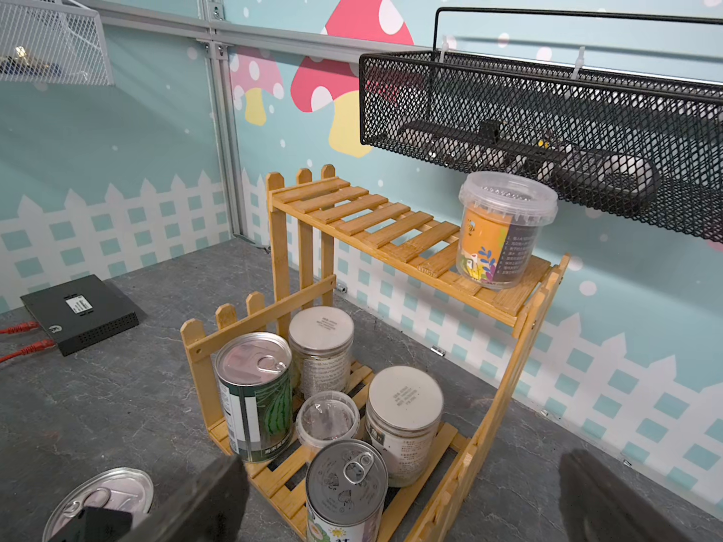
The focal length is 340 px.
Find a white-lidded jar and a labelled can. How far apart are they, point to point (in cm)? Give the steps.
White-lidded jar: at (403, 406), depth ~ 36.0 cm
Labelled can: at (254, 360), depth ~ 35.7 cm
Offset across the image ~ 16.6 cm
Depth offset = 36.0 - 35.7 = 0.3 cm
Straight-line distance = sqrt(offset across the image**2 + depth offset**2) = sqrt(16.6**2 + 0.3**2) = 16.6 cm
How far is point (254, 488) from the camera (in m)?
0.389
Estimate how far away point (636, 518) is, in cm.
6.7
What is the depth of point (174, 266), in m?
0.721
